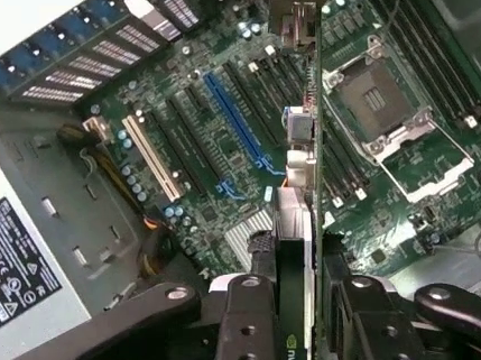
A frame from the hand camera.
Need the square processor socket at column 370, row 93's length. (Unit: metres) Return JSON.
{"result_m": 0.069}

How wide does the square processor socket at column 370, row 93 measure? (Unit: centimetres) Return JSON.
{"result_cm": 4.8}

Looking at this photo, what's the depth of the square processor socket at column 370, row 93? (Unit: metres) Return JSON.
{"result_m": 0.398}

